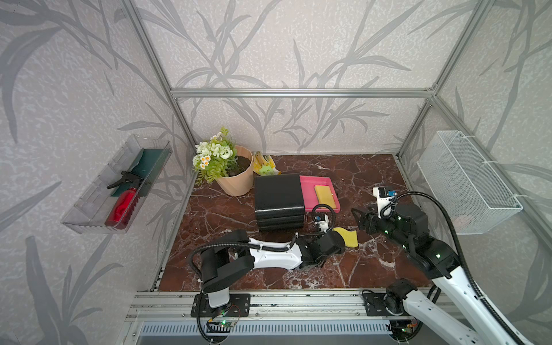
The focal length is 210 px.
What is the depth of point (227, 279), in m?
0.439
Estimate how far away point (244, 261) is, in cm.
44.4
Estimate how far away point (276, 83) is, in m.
0.952
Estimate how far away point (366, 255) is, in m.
0.866
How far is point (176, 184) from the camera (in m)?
1.053
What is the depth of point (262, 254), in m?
0.489
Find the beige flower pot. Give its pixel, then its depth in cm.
(237, 184), 94.3 cm
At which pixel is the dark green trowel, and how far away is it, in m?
(148, 162), 0.768 m
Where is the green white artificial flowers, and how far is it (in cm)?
(213, 157), 81.4 cm
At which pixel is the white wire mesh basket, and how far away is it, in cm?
(478, 203), 61.9 cm
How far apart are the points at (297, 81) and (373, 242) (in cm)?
77.7
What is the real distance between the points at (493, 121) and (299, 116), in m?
0.749
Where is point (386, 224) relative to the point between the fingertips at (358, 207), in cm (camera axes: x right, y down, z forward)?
4.1, 3.0, -12.1
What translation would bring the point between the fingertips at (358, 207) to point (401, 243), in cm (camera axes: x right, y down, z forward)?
5.9, 6.9, -16.6
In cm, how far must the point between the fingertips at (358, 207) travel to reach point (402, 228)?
19.5
